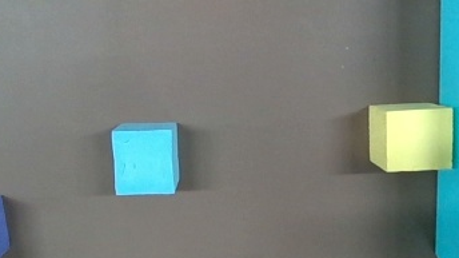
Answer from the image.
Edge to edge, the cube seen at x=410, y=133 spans 7.6 cm.
